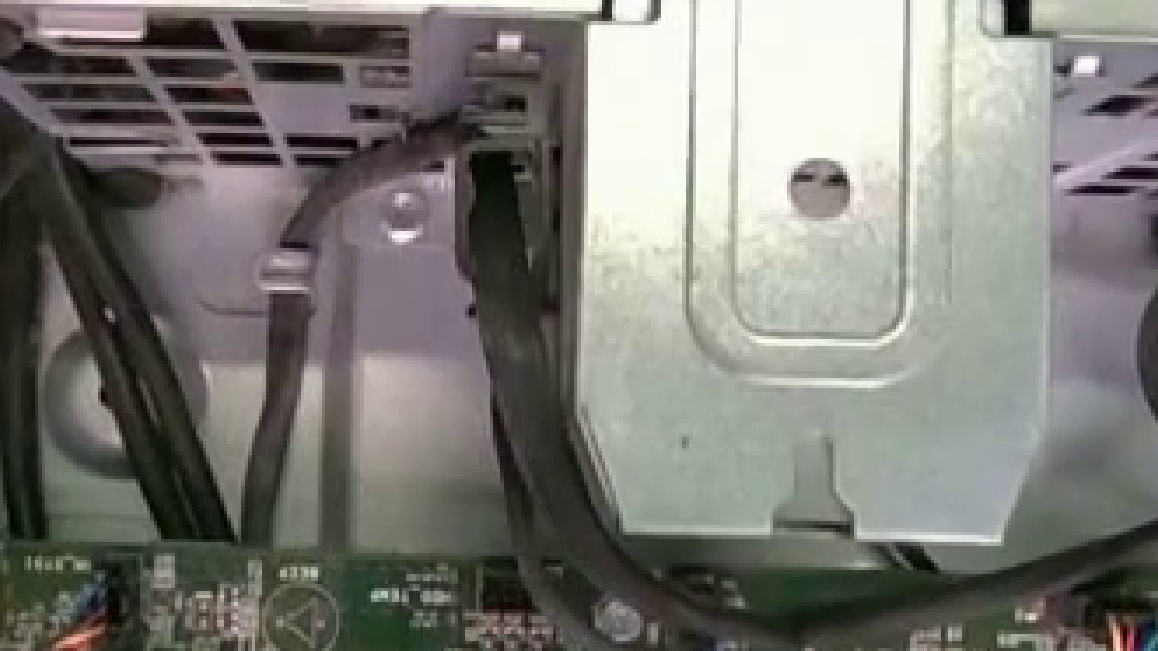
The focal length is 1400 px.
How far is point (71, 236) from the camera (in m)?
0.23
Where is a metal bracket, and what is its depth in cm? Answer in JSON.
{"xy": [813, 250], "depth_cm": 14.1}
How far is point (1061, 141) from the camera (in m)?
0.19
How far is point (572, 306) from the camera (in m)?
0.14
